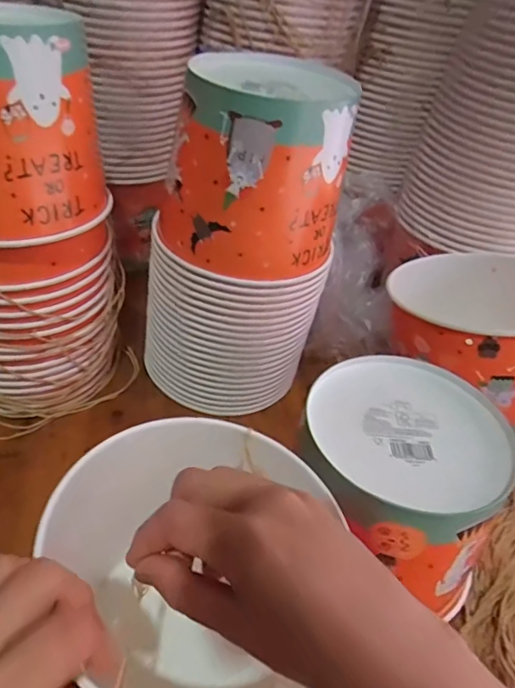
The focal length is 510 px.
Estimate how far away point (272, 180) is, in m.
0.358
